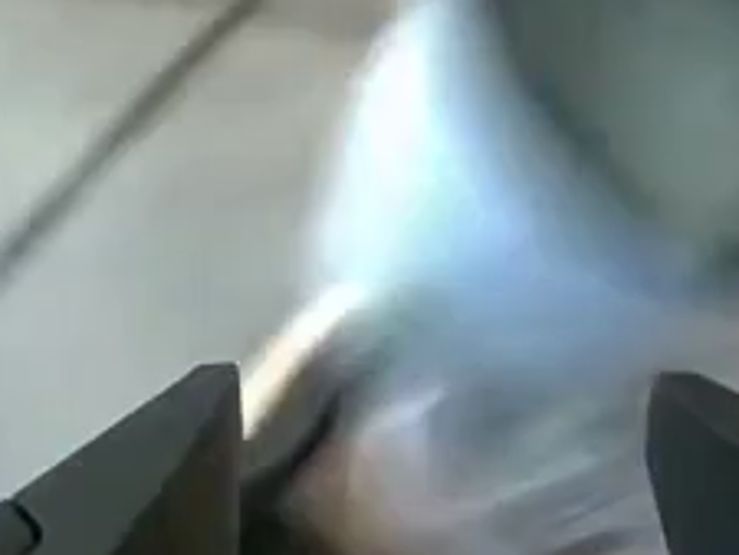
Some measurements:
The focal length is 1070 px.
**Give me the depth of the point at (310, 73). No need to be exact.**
The distance between the lens and the point at (310, 73) is 1.9 m.

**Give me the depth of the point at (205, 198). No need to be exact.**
The distance between the lens and the point at (205, 198) is 1.8 m.

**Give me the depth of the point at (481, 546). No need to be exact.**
The distance between the lens and the point at (481, 546) is 0.3 m.

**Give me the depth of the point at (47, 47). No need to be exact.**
The distance between the lens and the point at (47, 47) is 2.2 m.

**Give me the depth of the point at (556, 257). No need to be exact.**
The distance between the lens and the point at (556, 257) is 0.2 m.

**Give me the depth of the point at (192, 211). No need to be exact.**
The distance between the lens and the point at (192, 211) is 1.8 m.

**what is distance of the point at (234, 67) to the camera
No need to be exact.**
Relative to the camera, the point at (234, 67) sits at a depth of 2.0 m.

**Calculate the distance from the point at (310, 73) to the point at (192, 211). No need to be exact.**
The distance from the point at (310, 73) to the point at (192, 211) is 0.3 m.

